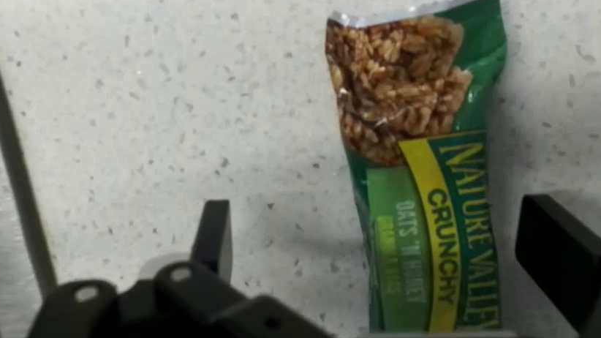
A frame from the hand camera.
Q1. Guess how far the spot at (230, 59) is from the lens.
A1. 6.7 in

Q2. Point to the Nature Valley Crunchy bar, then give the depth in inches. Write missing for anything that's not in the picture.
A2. (426, 171), 6.0 in

